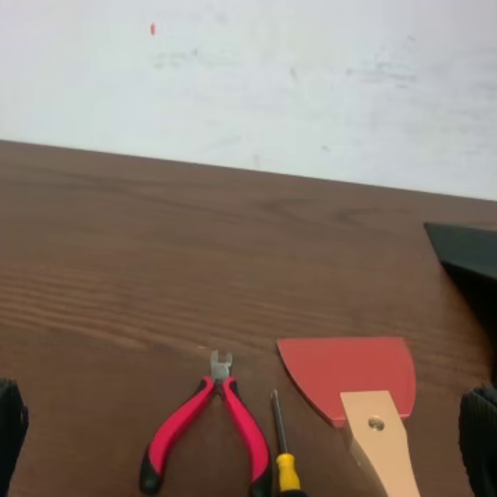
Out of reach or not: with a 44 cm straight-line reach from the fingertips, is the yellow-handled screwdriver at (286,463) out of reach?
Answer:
nope
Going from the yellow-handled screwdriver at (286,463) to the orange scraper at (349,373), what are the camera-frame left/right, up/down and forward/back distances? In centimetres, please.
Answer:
right 4.9 cm / up 3.5 cm / forward 5.8 cm
